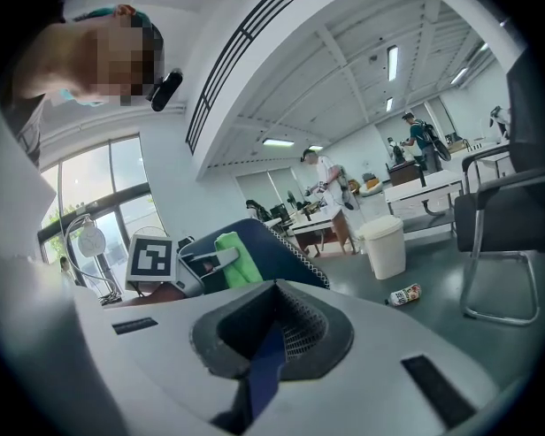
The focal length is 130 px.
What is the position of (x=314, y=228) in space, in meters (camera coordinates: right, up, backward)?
(0.489, -0.125, -1.513)

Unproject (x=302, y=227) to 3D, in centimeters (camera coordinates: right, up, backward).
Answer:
(36.9, -12.2, -163.7)

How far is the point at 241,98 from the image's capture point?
57.72 inches

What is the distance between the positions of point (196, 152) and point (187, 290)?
351.9cm

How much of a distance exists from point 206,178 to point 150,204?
1.680 metres

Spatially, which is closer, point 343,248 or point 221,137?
point 343,248

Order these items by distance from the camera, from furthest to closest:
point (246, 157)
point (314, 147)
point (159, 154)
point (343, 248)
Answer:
1. point (314, 147)
2. point (246, 157)
3. point (159, 154)
4. point (343, 248)

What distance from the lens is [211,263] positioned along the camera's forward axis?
204 millimetres

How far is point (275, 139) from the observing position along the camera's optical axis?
10.077ft

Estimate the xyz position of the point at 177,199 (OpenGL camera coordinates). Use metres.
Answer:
(-2.429, 0.466, -2.978)

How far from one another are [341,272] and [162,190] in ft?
13.043

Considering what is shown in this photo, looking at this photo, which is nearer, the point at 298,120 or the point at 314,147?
the point at 298,120

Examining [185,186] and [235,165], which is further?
[235,165]

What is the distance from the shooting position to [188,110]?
290.9 centimetres

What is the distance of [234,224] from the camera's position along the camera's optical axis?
14.23 inches

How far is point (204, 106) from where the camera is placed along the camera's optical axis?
219.3 cm

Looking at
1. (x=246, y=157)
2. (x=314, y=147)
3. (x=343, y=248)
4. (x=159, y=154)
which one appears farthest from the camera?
(x=314, y=147)

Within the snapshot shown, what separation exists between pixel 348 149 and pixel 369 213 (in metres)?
3.232

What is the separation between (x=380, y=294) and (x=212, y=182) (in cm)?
418.3

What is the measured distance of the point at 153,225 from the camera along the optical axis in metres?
2.684

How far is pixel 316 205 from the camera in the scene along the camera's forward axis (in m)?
6.131

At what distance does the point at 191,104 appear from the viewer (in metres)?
2.721

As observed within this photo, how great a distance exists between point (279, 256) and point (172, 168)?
13.298ft
